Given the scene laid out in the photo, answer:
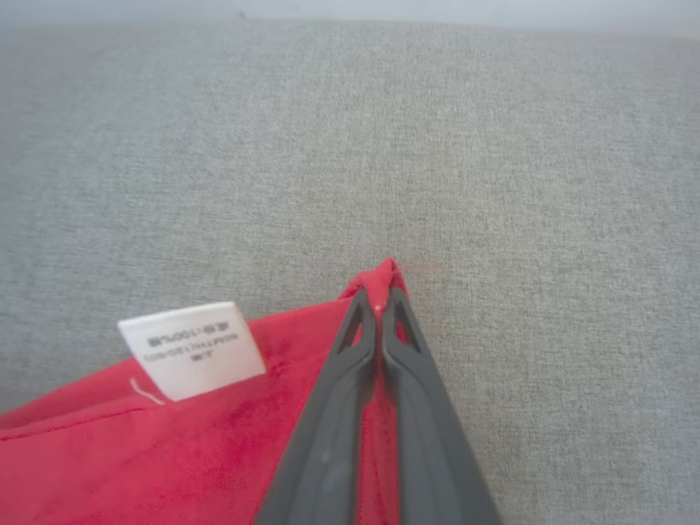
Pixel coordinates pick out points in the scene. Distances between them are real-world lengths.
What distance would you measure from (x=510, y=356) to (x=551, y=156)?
102mm

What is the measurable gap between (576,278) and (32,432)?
0.220 meters

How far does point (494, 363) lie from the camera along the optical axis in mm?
129

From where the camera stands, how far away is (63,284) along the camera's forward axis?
0.526ft

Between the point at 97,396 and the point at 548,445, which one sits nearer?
the point at 548,445

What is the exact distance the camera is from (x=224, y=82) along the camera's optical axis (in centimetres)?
20.4

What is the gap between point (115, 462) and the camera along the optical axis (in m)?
0.129

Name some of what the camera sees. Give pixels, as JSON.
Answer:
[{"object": "care label", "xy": [190, 349]}]

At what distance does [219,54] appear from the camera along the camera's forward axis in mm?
216

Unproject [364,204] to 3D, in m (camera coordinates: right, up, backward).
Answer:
(0.007, 0.026, -0.163)

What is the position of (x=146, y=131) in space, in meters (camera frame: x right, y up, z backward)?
(-0.101, 0.065, -0.192)

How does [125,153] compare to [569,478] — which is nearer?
[569,478]

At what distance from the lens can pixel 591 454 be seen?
0.114 meters

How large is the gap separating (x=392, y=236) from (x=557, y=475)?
0.112 meters

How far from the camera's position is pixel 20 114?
20.8 centimetres

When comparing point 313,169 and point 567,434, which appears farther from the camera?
point 313,169

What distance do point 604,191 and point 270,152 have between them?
0.160 m

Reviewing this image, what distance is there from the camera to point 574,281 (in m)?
0.139
